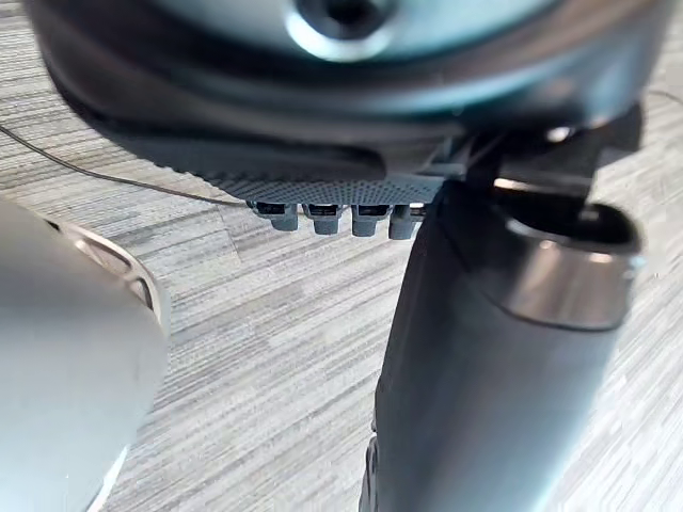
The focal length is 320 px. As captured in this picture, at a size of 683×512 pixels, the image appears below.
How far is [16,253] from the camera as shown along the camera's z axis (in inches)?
5.58

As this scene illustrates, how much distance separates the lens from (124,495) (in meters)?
0.528

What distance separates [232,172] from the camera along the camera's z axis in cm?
6.6

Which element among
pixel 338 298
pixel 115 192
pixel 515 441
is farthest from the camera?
pixel 338 298

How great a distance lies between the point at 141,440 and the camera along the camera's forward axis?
1.769ft

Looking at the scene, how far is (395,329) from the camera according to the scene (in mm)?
67

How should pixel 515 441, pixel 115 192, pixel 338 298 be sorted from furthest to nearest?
pixel 338 298 → pixel 115 192 → pixel 515 441

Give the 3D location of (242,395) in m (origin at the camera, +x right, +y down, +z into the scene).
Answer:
(-0.215, 0.234, 0.607)

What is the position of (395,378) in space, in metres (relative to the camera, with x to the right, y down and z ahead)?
(0.008, 0.020, 0.061)

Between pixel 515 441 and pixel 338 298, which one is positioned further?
pixel 338 298

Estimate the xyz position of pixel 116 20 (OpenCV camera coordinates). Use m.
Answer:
(-0.028, -0.029, 0.036)

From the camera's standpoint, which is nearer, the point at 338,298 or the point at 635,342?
the point at 338,298

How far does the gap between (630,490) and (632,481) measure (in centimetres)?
3.2

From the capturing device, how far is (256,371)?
616 mm

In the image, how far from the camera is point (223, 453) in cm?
59.4

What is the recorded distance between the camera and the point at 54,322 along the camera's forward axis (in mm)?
143

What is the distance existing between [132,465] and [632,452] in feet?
5.050

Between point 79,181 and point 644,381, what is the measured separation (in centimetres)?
171.9

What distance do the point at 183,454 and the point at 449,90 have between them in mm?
705

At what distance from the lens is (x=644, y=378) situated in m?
1.150

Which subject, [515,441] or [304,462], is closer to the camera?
[515,441]

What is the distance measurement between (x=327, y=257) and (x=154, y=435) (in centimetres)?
44.3

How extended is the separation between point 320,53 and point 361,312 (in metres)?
0.676
